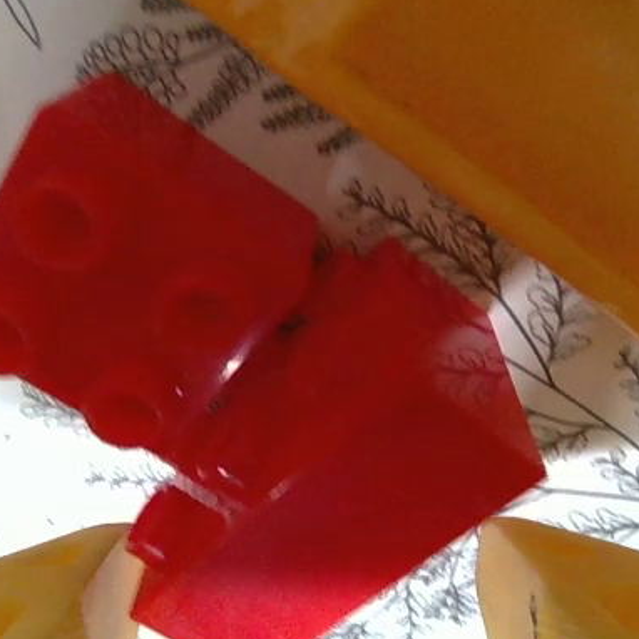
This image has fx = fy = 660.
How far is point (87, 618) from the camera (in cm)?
7.1
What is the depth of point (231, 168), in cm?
7.6
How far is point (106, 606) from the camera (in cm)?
7.7
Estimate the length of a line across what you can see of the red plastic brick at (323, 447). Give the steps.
Physical size ≈ 5.4 cm
Edge pixels: (145, 574), (491, 329)
Size in pixels = sqrt((491 - 145)^2 + (574 - 329)^2) = 424 px
